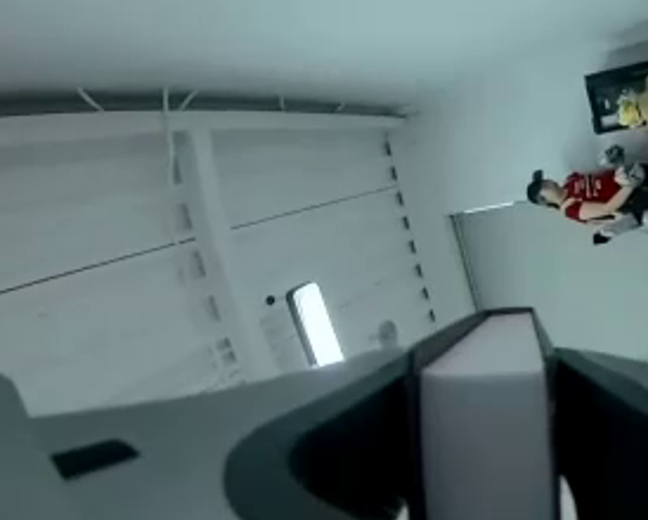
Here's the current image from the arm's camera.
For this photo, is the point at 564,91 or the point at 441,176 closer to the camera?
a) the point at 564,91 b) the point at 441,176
a
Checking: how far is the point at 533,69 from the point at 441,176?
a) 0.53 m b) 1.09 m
b
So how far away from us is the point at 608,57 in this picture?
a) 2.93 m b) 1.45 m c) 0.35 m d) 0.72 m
b
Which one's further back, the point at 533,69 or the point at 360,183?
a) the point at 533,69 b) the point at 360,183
b
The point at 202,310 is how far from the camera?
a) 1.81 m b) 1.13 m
a
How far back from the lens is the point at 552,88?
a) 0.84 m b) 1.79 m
b
